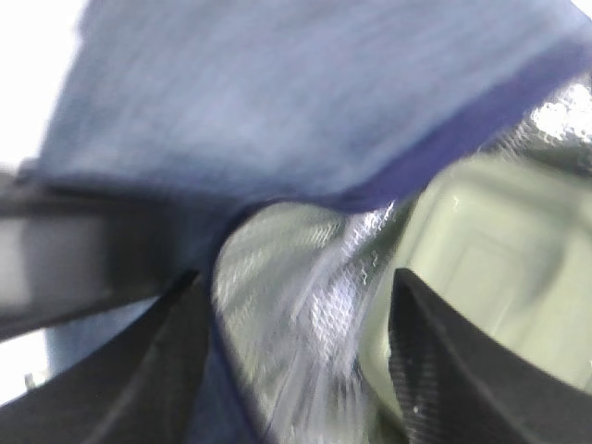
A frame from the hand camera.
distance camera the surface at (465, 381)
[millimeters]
71
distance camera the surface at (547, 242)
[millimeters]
258
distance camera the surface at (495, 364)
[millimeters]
76
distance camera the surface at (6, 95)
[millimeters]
343
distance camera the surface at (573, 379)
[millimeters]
241
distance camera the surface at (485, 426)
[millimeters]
63
